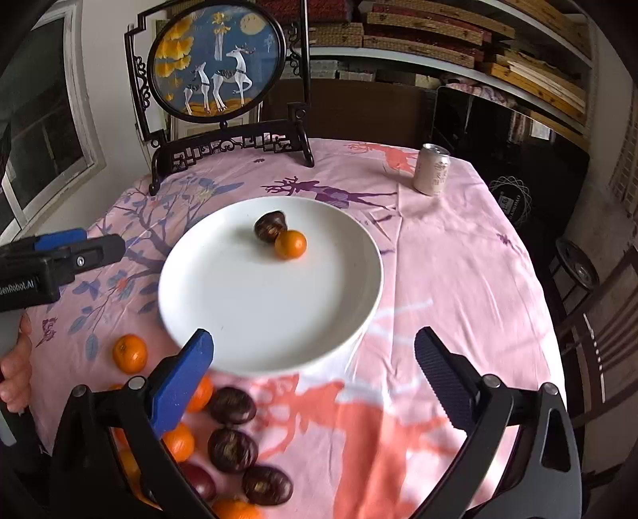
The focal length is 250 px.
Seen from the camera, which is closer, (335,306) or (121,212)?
(335,306)

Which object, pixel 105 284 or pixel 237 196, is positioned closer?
pixel 105 284

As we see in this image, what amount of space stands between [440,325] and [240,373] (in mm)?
205

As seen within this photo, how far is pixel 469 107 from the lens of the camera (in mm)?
748

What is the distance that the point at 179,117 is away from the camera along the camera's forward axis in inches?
16.26

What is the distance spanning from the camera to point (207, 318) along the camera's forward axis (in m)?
0.24

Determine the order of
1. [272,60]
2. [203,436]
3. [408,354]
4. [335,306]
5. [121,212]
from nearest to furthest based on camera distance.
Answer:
[203,436]
[408,354]
[335,306]
[272,60]
[121,212]

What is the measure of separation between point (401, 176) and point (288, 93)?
89.6cm

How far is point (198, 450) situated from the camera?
0.15 metres

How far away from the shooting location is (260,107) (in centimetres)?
104.7

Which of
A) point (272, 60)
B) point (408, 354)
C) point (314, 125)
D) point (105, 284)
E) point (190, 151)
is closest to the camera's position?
point (408, 354)

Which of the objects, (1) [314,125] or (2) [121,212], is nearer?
(2) [121,212]

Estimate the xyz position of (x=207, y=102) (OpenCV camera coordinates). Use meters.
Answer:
(-0.235, -0.346, 0.416)

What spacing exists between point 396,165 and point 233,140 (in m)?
0.38

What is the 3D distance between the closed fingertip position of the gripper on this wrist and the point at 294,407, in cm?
11.0

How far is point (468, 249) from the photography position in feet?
1.02

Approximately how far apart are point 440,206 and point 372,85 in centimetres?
85.5

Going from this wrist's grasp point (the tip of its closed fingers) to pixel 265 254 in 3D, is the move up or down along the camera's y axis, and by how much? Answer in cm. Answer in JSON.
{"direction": "up", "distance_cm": 4.4}

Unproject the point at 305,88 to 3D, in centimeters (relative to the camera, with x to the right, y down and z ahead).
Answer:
(-2.3, -37.5, 43.9)

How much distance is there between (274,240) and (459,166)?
0.52 meters

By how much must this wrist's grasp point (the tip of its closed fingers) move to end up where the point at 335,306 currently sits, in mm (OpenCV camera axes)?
(19, 11, 125)

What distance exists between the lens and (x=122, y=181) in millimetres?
1029

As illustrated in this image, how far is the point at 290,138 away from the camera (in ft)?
1.73

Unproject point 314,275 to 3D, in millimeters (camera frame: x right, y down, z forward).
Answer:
(-2, 17, 285)

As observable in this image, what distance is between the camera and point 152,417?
5.3cm

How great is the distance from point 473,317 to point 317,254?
0.681ft

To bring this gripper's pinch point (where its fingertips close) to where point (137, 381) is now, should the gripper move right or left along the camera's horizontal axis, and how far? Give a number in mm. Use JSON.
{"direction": "left", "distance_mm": 64}
